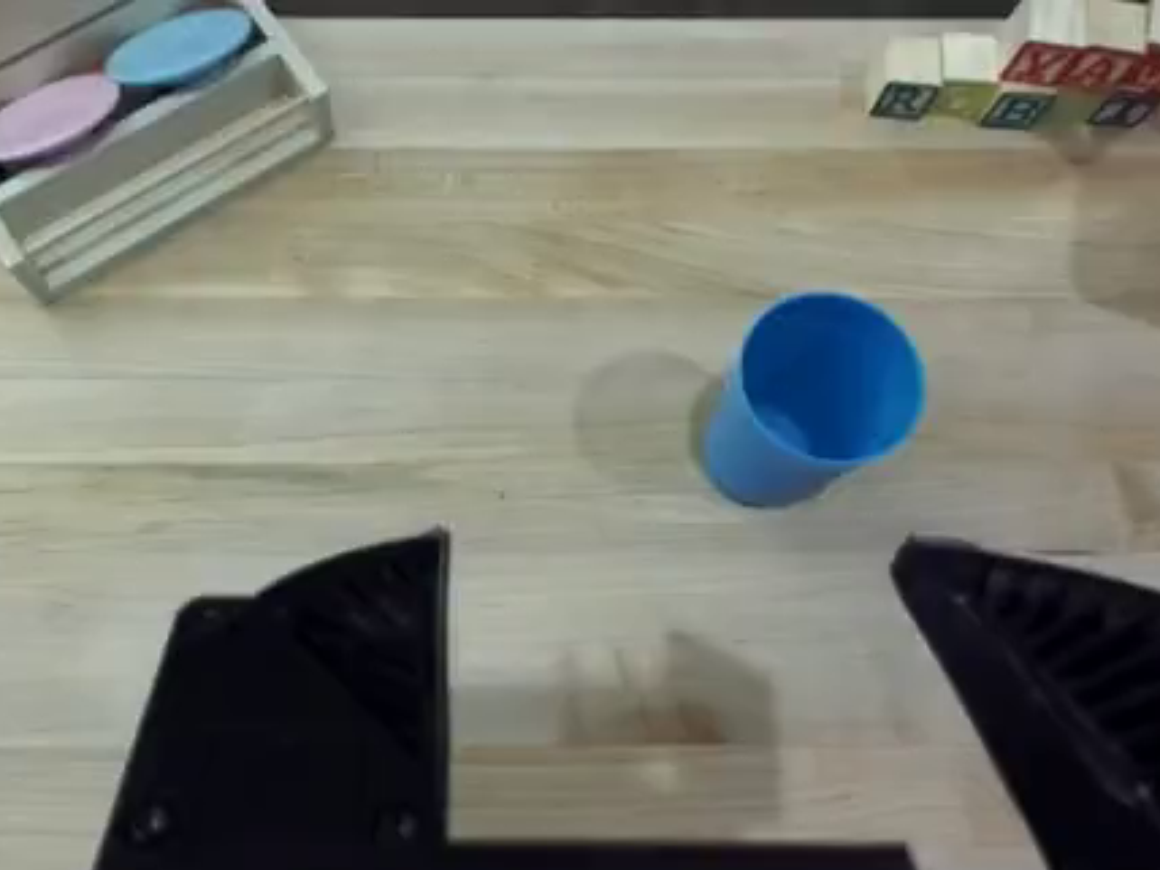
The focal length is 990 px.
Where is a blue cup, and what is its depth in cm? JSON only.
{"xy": [819, 399], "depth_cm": 47.1}
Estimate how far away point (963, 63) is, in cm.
52.4
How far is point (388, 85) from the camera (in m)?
0.568
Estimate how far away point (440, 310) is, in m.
0.524
